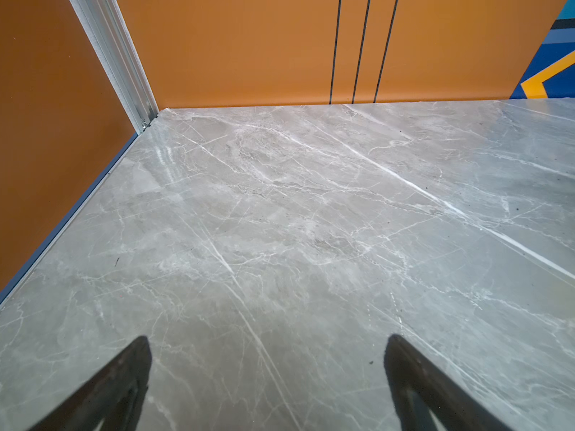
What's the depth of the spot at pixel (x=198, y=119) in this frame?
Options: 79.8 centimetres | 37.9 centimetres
37.9 centimetres
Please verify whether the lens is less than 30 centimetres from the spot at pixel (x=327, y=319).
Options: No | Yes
Yes
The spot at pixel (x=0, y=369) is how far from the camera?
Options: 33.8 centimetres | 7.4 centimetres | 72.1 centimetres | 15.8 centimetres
15.8 centimetres
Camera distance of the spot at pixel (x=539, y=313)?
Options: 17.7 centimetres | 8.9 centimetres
17.7 centimetres
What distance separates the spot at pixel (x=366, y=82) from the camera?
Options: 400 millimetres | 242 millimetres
400 millimetres
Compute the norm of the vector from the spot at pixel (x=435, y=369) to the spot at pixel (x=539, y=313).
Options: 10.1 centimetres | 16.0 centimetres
16.0 centimetres
